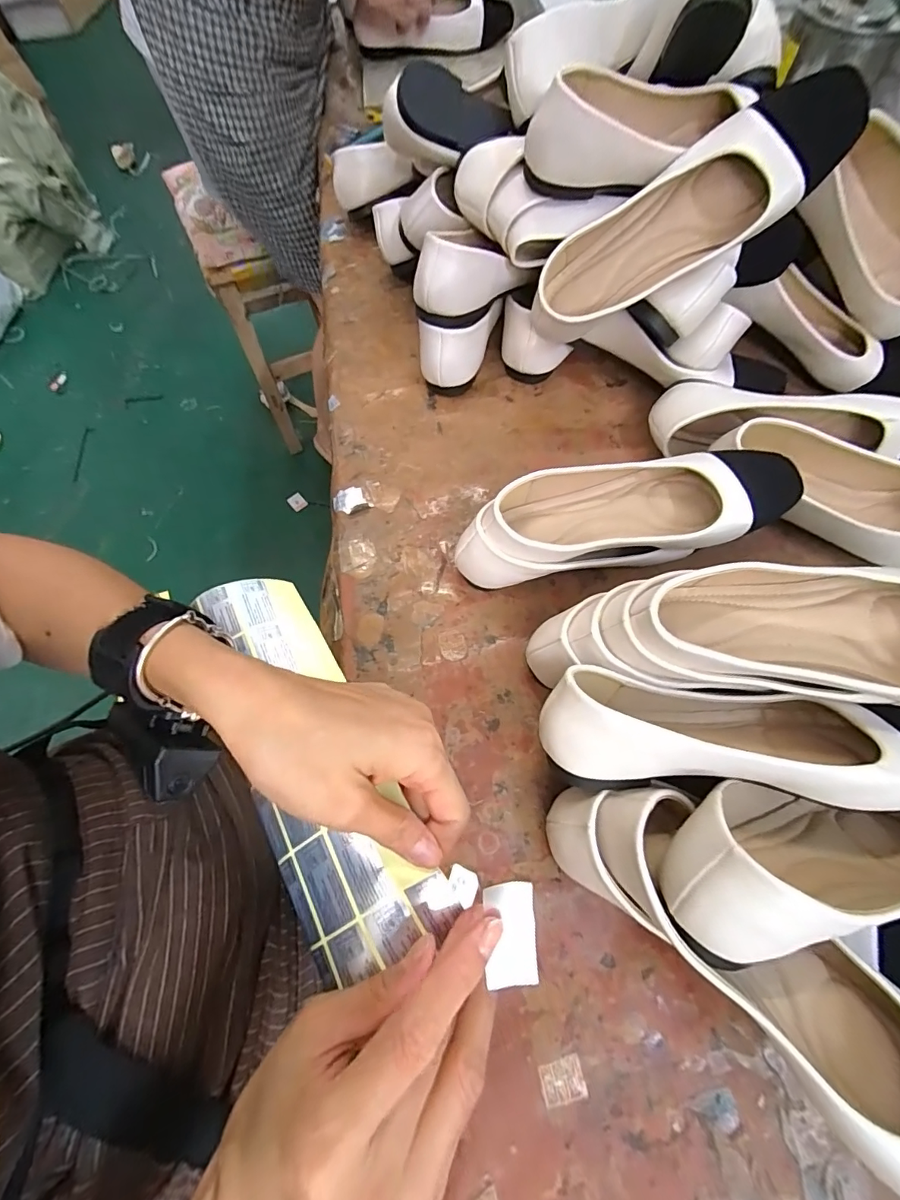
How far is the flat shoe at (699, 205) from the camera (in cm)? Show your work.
Opposite edges: (541, 334), (867, 89)
Actual span parallel to the image plane ~ 33.1 cm
Apparent span = sqrt((867 - 541)**2 + (334 - 89)**2) = 408 px
Focal length ~ 460 px
Depth = focal length * actual span / apparent span = 460 * 33.1 / 408 = 37.3 cm
